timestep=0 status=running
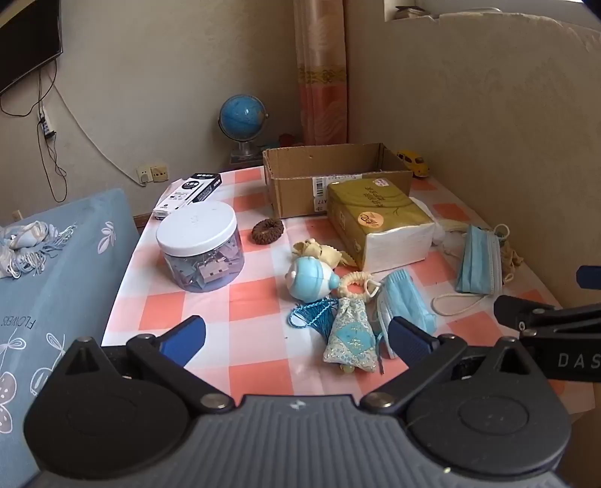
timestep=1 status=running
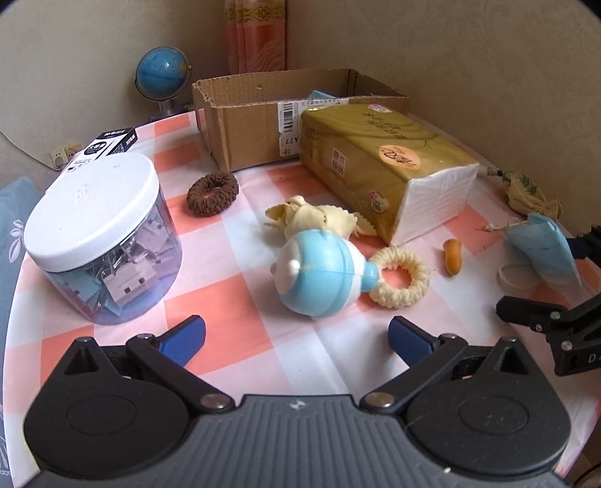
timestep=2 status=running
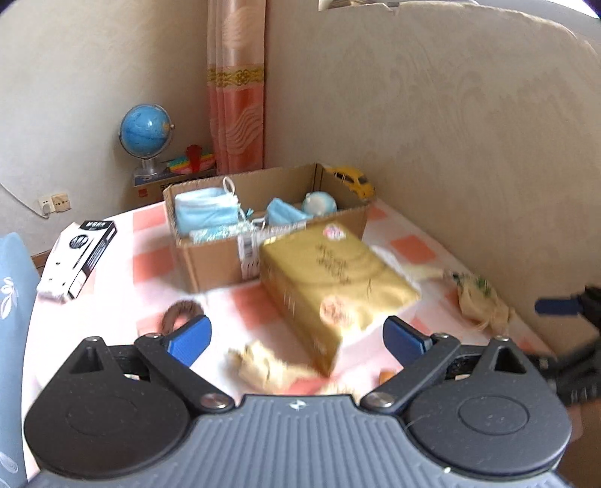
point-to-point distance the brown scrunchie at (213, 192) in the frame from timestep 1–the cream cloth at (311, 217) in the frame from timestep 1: 10.7 cm
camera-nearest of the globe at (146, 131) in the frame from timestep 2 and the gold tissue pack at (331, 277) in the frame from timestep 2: the gold tissue pack
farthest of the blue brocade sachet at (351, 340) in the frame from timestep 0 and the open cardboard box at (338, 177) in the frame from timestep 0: the open cardboard box
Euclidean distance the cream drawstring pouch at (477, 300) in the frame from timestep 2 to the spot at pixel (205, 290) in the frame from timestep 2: 30.4 cm
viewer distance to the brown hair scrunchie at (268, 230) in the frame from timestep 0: 39.7 cm
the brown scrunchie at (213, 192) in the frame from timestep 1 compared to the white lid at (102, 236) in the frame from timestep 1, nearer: the white lid
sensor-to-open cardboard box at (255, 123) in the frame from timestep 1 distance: 22.9 cm
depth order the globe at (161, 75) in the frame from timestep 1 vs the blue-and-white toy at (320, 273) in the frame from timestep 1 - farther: the globe
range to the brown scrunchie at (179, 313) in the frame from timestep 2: 25.4 cm
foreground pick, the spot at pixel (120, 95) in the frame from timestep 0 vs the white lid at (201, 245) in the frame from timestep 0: the white lid at (201, 245) in the frame from timestep 0
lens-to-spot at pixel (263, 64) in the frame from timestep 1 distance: 71.8 cm
